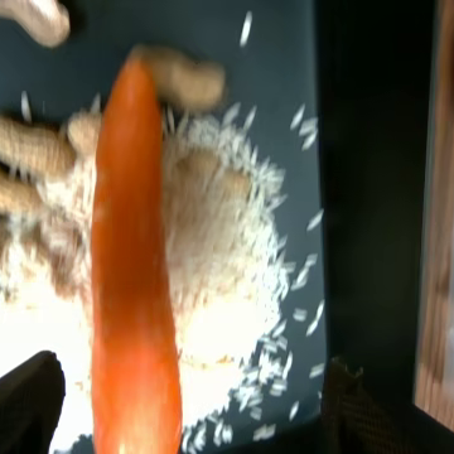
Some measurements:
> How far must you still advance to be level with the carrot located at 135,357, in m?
0.013 m
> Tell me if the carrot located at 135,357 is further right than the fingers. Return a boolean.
False
